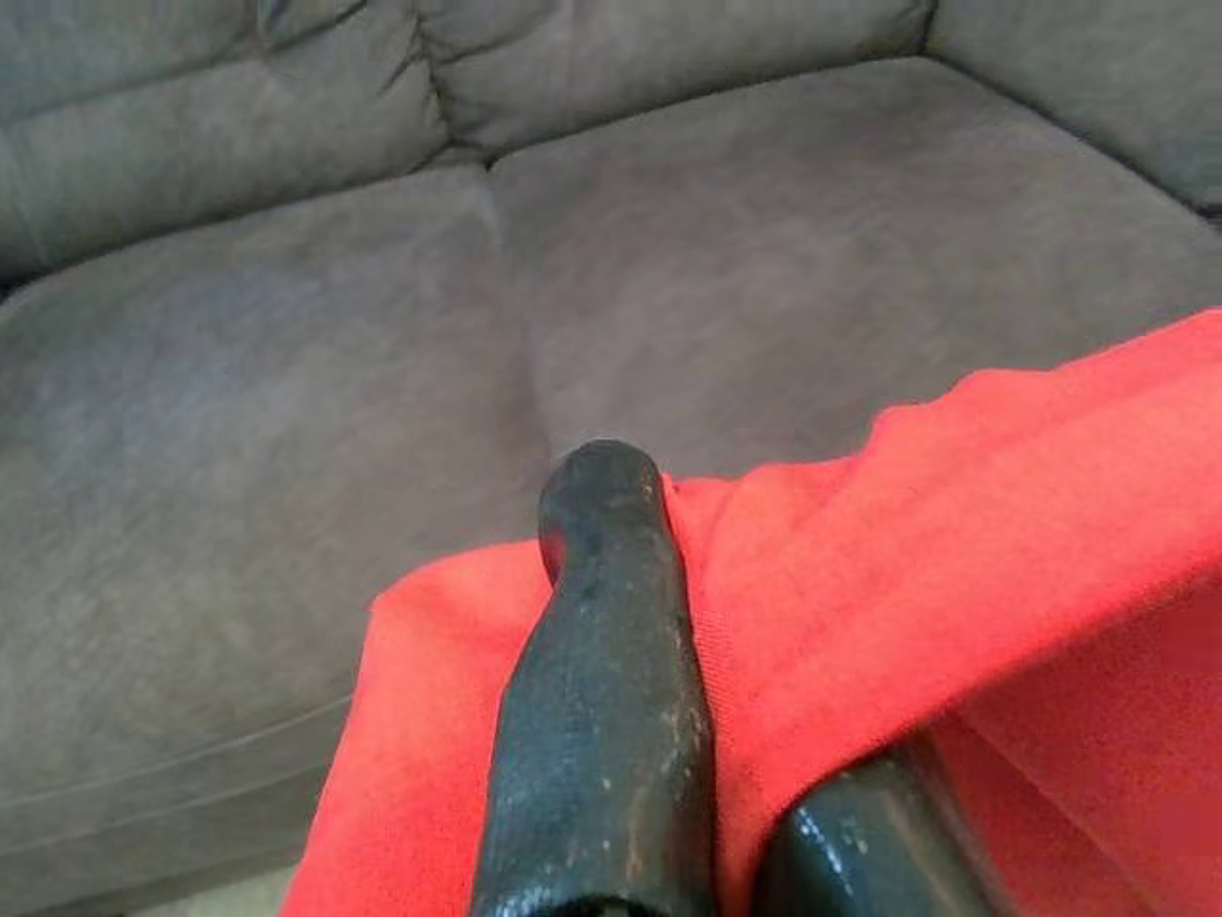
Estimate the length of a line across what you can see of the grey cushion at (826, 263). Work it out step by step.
Physical size ≈ 45.1 cm
Opposite edges: (530, 326), (1161, 193)
Size in the image = √((1161 − 530)² + (326 − 193)²) = 645 px
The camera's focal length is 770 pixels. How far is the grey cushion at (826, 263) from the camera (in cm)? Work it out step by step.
Depth = focal length × physical size ÷ size in the image = 770 × 45.1 ÷ 645 = 53.8 cm
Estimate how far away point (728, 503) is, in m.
0.085
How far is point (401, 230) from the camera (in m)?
0.647
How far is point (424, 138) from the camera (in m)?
0.745
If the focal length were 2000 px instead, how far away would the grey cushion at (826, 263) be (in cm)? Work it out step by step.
Depth = focal length × physical size ÷ size in the image = 2000 × 45.1 ÷ 645 = 139.8 cm
